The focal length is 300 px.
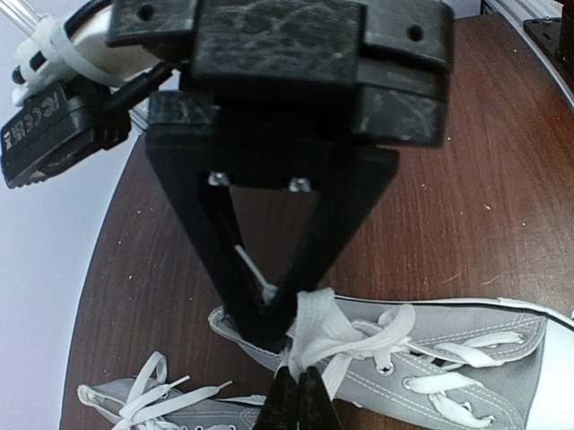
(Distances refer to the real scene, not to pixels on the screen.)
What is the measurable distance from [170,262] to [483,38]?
1.559 feet

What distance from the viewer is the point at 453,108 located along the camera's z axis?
0.832 ft

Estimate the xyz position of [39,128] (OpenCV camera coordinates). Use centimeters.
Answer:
(-8.2, -3.1, 7.0)

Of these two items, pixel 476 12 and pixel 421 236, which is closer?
pixel 421 236

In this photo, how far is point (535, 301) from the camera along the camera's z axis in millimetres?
156

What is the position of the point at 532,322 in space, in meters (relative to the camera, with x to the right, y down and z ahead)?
(0.134, 0.056, 0.127)

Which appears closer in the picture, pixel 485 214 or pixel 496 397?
pixel 496 397

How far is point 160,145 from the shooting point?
0.066m

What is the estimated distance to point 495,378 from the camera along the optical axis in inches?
4.66

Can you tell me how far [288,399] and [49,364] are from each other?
540 mm

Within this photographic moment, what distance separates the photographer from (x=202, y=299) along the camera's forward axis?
29.2 centimetres

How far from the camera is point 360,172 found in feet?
0.235

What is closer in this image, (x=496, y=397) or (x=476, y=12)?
(x=496, y=397)

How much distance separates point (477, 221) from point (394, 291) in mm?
84

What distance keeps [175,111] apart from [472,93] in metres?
0.299

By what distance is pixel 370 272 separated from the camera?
0.226 meters

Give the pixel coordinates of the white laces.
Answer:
[318,330]

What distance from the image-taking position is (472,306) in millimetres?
156
